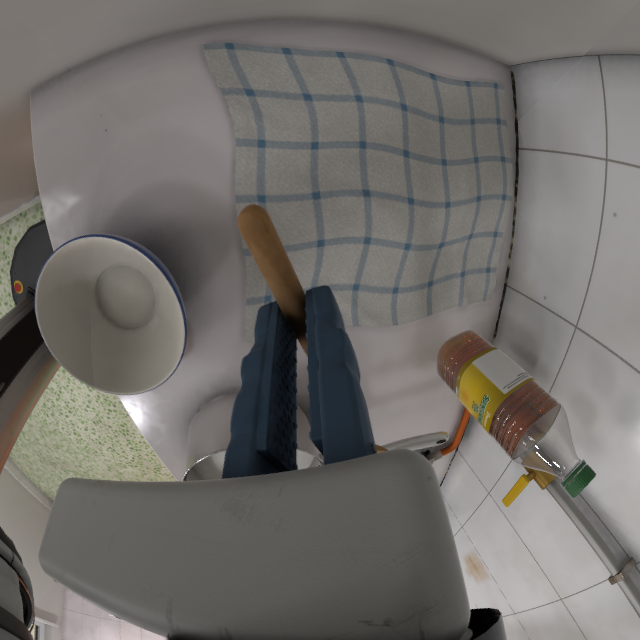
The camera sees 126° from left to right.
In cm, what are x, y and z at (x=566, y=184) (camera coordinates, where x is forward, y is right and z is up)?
(23.0, 29.0, 15.9)

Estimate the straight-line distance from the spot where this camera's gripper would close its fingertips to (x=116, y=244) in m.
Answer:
0.188

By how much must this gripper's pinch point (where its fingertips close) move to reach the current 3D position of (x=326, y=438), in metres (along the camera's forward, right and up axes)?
(-0.069, 0.005, -0.034)

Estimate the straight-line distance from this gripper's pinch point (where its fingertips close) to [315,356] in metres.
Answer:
0.046

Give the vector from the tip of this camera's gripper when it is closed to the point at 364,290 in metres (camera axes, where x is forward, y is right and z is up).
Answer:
(0.183, 0.053, 0.028)

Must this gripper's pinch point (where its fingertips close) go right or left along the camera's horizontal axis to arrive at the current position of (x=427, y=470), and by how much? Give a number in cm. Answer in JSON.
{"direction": "right", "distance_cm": 2.4}

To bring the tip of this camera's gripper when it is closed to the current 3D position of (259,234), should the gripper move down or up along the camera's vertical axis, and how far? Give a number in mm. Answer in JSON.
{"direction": "up", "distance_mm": 26}

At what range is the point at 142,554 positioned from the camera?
0.042 metres

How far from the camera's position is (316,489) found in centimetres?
4.8

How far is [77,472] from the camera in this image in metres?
1.318

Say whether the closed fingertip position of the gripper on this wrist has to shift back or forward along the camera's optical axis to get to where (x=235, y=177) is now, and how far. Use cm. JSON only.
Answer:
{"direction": "forward", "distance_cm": 9.4}

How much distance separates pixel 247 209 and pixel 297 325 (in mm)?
56

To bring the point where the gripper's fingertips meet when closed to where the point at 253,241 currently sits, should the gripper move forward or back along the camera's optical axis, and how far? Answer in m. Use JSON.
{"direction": "back", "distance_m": 0.034}

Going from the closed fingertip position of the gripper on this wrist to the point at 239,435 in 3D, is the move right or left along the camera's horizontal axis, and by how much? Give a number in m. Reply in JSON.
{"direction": "left", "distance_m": 0.020}

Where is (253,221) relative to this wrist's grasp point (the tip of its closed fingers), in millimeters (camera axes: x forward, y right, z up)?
(-39, -20, 30)

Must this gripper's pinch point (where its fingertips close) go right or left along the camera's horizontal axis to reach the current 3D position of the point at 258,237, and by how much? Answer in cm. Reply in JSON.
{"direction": "left", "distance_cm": 1.9}

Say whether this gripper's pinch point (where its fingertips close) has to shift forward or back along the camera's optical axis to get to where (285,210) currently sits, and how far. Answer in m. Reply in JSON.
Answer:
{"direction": "forward", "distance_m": 0.122}

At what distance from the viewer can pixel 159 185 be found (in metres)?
0.216
